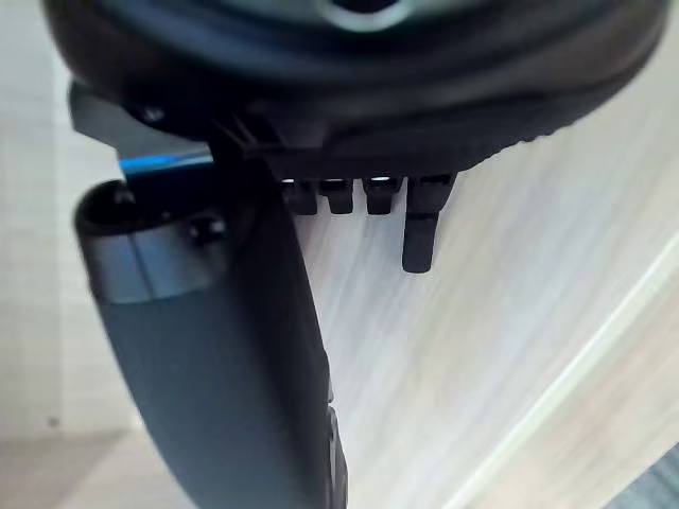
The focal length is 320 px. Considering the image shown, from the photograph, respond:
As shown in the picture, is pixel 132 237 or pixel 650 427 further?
pixel 650 427

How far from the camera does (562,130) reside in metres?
0.104

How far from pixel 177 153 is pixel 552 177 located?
11.2 cm

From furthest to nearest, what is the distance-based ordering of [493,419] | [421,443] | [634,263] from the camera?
[421,443], [493,419], [634,263]

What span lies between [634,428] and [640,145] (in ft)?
0.293

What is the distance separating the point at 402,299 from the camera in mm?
158

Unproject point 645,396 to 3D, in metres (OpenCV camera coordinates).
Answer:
(0.095, 0.044, 0.099)

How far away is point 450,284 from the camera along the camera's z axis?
0.456 ft

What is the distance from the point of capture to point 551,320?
0.372ft

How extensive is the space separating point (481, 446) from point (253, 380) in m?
0.128

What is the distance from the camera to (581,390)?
0.110 m

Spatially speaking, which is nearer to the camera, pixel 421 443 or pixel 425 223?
pixel 425 223

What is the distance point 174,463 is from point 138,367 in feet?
0.078

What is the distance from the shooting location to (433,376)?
0.497ft

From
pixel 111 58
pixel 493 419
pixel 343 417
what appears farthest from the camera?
pixel 343 417

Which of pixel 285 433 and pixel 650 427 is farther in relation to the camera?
pixel 650 427

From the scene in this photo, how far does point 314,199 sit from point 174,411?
0.092 metres

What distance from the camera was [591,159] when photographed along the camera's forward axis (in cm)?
10.0

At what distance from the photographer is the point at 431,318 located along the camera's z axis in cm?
14.8

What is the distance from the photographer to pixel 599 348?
0.343 feet

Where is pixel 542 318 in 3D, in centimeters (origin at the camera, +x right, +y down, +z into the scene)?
(7.1, 2.2, 11.5)

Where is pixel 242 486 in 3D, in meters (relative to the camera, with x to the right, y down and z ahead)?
(-0.020, 0.044, 0.061)

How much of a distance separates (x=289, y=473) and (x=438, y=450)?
0.118 m
